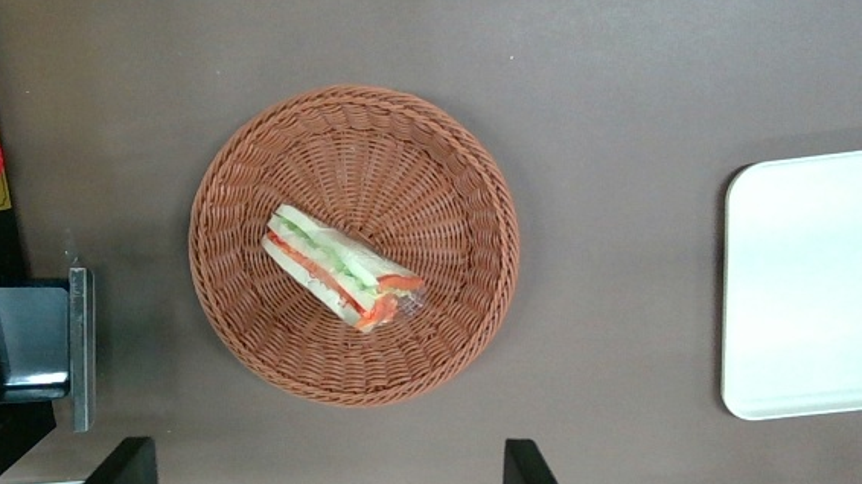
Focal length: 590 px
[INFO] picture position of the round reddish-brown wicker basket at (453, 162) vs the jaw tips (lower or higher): higher
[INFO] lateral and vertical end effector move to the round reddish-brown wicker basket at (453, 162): 0.080 meters to the right and 0.077 meters up
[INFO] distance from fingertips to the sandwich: 0.323 meters
